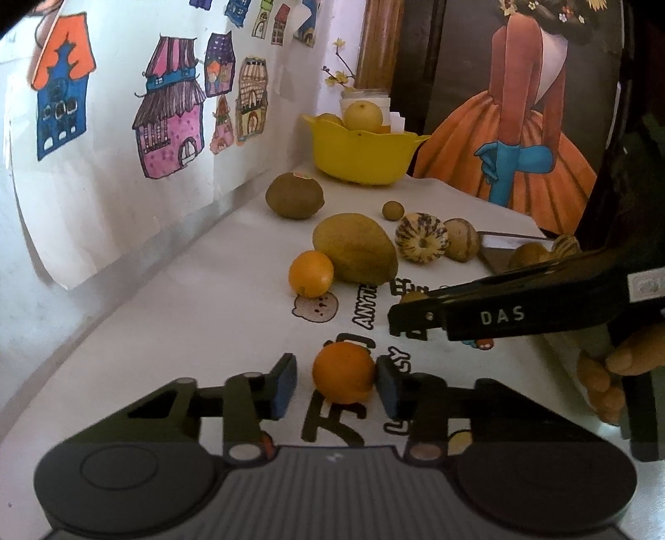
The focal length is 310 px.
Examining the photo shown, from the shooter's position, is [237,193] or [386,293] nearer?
[386,293]

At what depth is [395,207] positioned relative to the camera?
0.378 metres

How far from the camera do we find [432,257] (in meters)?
0.288

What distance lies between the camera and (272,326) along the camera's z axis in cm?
20.0

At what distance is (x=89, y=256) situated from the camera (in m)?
0.137

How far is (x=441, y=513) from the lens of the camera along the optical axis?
0.133ft

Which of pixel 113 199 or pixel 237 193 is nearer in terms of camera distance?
pixel 113 199

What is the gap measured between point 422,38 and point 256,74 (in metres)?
0.609

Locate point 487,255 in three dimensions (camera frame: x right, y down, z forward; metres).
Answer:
(0.183, -0.040, 0.337)

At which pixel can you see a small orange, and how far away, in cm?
(344, 373), 14.6 cm

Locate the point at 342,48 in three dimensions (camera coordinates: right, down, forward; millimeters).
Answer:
(14, -477, 474)

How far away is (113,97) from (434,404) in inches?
8.90

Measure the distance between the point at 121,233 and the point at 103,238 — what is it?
0.017 m

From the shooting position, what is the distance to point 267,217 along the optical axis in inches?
13.28

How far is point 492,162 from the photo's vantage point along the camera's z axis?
74.3 cm

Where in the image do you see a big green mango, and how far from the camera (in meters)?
[355, 248], 0.228 meters

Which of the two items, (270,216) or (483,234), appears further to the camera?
(483,234)

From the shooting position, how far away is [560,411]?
162 mm

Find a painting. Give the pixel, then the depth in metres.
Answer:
(520, 125), 0.661 metres
